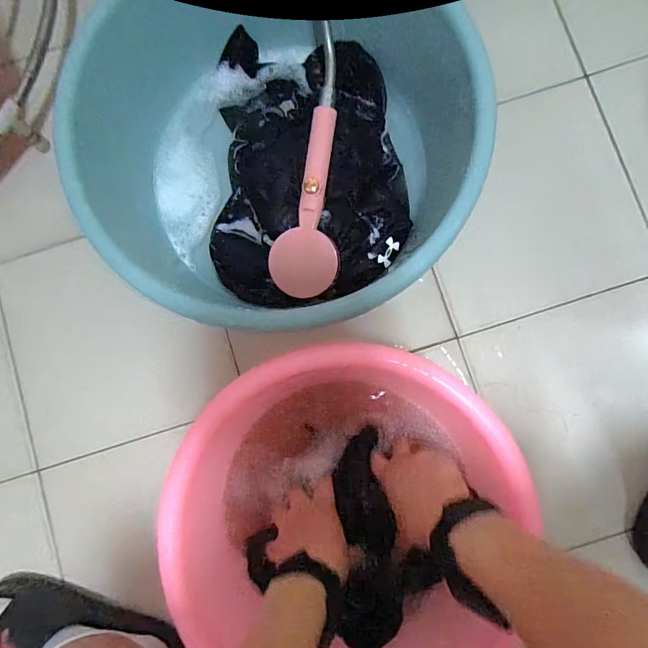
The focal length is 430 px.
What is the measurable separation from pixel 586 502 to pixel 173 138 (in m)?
0.737

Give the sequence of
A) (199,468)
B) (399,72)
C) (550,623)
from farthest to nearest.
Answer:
(399,72), (199,468), (550,623)

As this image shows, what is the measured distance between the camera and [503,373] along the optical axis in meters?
0.579

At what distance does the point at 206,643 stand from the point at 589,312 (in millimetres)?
599

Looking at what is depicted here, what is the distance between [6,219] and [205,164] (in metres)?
0.311

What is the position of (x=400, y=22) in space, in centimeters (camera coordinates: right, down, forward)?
(9.1, -35.6, 51.1)

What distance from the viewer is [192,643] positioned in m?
0.429

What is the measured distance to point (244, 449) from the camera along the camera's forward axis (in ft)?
1.775

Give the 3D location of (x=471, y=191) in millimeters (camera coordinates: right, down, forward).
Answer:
(144, -130, 423)

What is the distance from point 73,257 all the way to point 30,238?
8.4 centimetres

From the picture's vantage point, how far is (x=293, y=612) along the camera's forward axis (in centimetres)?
32.1

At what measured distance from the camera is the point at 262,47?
0.607 m

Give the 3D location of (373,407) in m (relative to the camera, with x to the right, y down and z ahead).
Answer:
(0.061, 0.104, 0.538)

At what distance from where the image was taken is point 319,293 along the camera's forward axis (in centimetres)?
55.8

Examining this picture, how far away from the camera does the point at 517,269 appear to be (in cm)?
59.8

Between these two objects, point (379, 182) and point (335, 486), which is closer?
point (335, 486)

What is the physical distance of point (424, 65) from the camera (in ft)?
1.670

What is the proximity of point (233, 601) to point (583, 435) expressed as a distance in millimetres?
478

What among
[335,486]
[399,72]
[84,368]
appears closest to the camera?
[335,486]

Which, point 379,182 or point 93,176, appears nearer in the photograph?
point 93,176

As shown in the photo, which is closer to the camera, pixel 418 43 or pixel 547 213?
pixel 418 43

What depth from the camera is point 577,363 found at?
1.891ft

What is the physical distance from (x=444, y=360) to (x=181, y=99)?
0.517m
